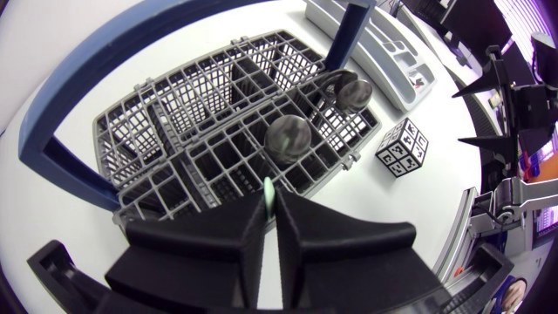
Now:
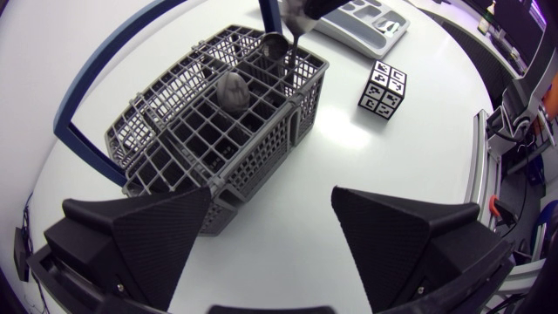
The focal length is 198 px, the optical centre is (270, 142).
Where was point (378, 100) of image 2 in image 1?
[397, 159]
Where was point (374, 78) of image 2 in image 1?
[403, 138]
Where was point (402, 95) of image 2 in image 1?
[420, 163]
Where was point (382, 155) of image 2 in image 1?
[382, 211]
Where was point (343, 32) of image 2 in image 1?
[381, 75]
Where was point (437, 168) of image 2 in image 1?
[422, 233]
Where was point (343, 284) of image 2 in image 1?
out of view
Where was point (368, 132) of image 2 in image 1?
[377, 185]
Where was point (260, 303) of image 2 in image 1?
out of view
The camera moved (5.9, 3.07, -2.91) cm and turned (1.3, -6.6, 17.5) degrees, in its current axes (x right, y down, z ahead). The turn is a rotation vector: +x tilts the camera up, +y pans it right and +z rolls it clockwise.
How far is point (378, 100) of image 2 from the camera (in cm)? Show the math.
Match in image 1: (397, 159)
Lens distortion: too large to triangulate
Depth ~ 26.5 cm
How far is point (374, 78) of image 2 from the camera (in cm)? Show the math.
Match in image 1: (403, 138)
Lens distortion: too large to triangulate
Depth ~ 24.8 cm
